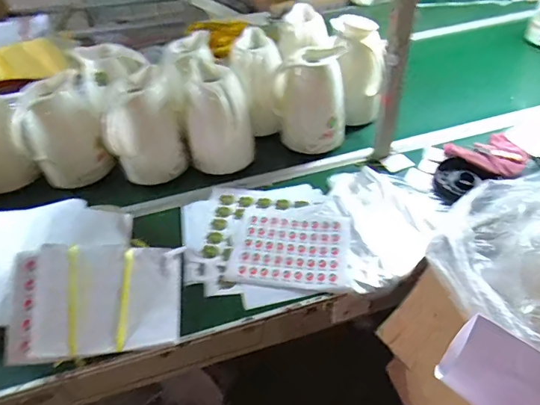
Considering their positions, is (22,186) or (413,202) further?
(22,186)

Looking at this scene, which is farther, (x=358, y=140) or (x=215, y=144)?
(x=358, y=140)

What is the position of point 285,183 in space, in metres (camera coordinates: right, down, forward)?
(0.038, -0.046, 1.028)

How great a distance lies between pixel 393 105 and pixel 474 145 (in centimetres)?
24.7

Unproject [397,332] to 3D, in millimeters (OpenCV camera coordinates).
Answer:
(221, 225, 739)

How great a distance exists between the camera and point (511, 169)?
99.9cm

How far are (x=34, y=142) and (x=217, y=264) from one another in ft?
1.666

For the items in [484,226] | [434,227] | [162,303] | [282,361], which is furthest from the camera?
[282,361]

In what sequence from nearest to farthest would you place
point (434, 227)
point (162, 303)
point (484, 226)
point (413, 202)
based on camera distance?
point (484, 226) < point (162, 303) < point (434, 227) < point (413, 202)

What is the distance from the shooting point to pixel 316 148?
110.0 cm

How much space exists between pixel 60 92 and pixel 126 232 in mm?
378

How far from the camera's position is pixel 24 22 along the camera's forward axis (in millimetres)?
1368

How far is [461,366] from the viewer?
0.366m

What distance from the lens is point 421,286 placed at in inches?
27.45

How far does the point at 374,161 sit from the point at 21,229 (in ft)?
2.639

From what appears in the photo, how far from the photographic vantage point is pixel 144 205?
0.982 m

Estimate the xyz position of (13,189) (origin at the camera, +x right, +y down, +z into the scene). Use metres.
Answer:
(-0.643, -0.033, 1.076)

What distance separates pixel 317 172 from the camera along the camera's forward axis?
1030mm

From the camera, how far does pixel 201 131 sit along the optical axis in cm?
101.3

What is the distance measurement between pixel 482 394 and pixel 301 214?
0.627 meters

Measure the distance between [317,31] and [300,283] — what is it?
765mm

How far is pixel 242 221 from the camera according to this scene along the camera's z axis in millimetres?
950

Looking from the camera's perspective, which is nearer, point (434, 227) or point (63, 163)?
point (434, 227)
